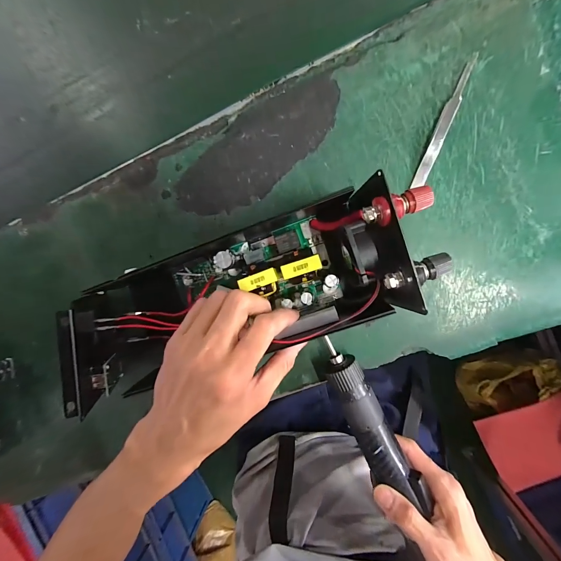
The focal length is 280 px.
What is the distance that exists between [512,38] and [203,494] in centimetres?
131.4

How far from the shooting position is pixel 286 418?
0.45 metres

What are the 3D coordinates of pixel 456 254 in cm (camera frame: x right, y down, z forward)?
(16.1, -2.4, 25.2)

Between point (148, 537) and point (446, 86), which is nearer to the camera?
point (446, 86)

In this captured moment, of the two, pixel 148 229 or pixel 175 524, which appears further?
pixel 175 524

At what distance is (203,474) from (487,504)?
959 millimetres

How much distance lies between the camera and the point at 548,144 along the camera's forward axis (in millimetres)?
235

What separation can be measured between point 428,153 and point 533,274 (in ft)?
0.47

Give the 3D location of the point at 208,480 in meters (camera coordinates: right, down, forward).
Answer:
(-0.266, 0.745, 1.024)

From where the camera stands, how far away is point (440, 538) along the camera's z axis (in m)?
0.22

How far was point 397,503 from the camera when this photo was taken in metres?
0.24

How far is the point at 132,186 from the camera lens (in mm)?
282

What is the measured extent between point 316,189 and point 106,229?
222 millimetres

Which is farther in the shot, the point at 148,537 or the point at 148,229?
the point at 148,537

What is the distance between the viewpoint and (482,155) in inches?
9.54

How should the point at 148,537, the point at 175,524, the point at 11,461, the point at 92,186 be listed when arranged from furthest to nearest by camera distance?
the point at 175,524
the point at 148,537
the point at 11,461
the point at 92,186

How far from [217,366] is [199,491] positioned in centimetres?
108.7

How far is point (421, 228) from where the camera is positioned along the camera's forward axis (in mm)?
255

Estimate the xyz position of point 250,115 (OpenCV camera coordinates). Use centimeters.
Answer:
(-2.8, -15.8, 26.3)

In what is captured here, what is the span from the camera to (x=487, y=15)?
22.9cm

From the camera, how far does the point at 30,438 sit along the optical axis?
0.33 meters

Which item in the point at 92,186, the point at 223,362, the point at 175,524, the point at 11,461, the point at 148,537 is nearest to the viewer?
the point at 223,362
